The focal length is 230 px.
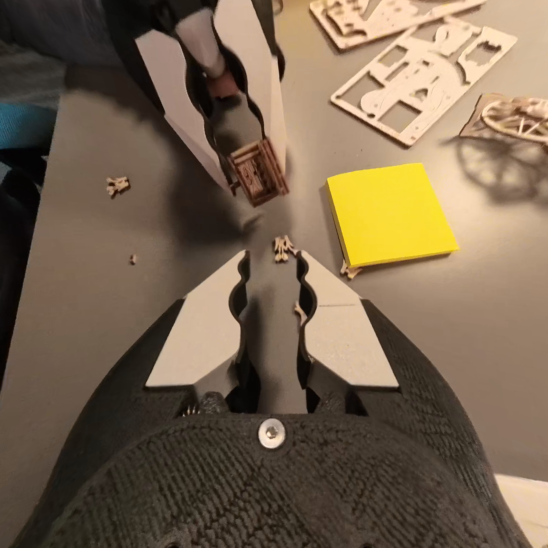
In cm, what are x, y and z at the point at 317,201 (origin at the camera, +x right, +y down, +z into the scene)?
(3.6, -6.0, 19.1)

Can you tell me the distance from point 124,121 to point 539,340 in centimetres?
39.0

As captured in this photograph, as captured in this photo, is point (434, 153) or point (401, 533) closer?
point (401, 533)

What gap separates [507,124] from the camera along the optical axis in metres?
0.17

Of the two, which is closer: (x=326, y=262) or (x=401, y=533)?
(x=401, y=533)

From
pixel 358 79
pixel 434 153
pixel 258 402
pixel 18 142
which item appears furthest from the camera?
pixel 18 142

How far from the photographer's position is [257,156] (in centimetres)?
15.4

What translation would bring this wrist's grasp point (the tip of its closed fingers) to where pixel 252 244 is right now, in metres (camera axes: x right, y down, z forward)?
(-0.017, -0.010, 0.030)

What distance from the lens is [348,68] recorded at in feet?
0.77

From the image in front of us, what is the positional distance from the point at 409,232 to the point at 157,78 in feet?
0.64

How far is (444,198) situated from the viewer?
0.18m

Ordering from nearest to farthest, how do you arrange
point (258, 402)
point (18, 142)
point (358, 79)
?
point (258, 402) < point (358, 79) < point (18, 142)

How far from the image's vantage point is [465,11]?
9.67 inches

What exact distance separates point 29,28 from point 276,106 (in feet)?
1.00

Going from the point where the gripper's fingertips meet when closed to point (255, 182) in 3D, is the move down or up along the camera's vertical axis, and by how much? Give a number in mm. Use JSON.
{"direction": "up", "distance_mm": 51}

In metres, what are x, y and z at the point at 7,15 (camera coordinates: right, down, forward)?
(-0.266, -0.259, 0.230)

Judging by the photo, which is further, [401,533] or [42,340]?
[42,340]

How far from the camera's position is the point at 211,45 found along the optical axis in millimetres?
160

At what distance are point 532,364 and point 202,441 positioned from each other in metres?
0.20

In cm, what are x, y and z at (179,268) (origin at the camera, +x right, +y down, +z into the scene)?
(-7.5, -0.4, 18.1)

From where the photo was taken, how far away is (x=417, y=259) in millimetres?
169

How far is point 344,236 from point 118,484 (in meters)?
0.17

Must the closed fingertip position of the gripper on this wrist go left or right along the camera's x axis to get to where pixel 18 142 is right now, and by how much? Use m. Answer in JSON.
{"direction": "left", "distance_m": 0.389}

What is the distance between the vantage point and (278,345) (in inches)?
6.24

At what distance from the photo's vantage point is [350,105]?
21.4 cm

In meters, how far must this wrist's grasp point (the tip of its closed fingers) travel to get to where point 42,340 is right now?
0.18

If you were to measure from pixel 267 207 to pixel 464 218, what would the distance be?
153 mm
